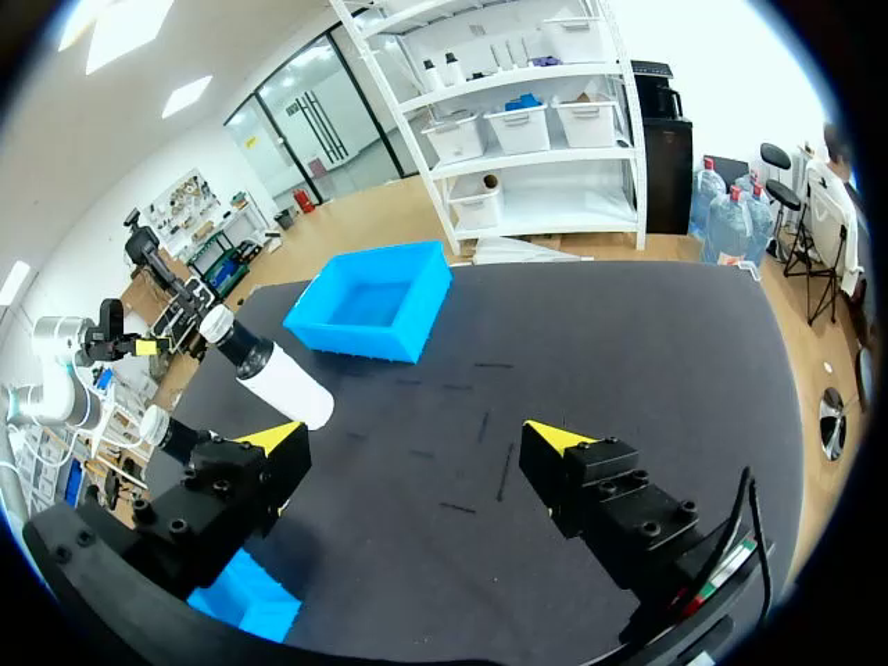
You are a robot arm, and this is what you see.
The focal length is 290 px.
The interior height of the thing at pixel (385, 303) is 69 mm.
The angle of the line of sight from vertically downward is 44 deg.
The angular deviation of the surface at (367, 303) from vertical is 88 deg.
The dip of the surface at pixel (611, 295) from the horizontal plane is 0 deg.
